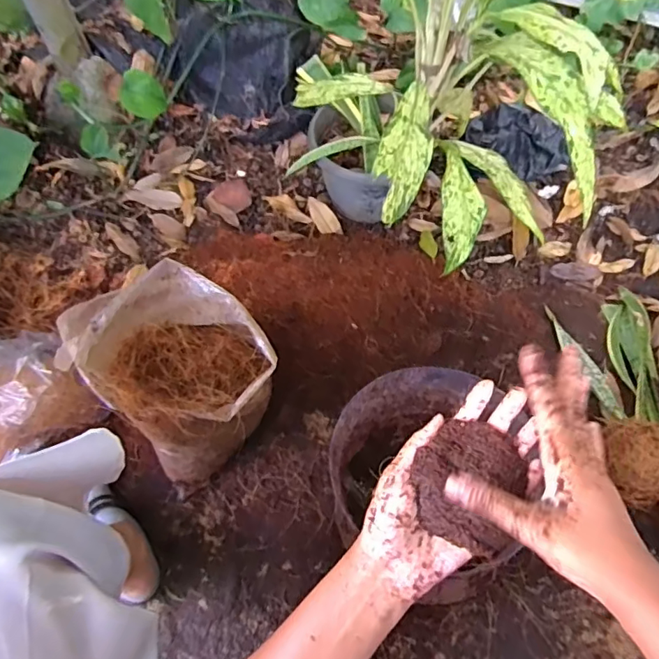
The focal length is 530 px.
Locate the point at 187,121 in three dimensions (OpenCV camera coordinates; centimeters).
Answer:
(-31.0, -45.3, 115.2)

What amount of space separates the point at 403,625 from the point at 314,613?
0.41 m

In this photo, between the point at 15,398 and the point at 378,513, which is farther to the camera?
the point at 15,398

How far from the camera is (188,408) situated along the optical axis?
0.64 metres

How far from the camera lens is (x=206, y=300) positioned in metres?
0.69

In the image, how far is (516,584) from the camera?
74.8cm

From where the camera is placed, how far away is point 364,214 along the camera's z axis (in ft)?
3.49

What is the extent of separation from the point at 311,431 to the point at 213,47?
30.99 inches

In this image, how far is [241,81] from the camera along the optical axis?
1.13m

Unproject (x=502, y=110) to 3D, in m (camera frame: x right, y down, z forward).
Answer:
(0.370, -0.469, 1.133)

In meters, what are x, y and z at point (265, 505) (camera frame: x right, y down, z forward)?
(-0.098, 0.269, 0.811)

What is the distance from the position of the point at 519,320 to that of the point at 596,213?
0.962ft

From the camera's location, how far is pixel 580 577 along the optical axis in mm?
305

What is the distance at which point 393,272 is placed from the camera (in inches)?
39.16

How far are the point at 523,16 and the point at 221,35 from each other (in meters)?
0.65

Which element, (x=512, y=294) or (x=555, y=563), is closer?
(x=555, y=563)

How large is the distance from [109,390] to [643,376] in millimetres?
825

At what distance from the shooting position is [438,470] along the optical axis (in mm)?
375

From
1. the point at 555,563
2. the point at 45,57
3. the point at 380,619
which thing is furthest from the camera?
the point at 45,57

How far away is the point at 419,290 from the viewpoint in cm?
101.3

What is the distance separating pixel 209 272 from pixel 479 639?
2.467ft

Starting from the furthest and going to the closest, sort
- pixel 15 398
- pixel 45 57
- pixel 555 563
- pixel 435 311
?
pixel 45 57
pixel 435 311
pixel 15 398
pixel 555 563

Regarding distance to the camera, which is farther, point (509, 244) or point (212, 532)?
point (509, 244)
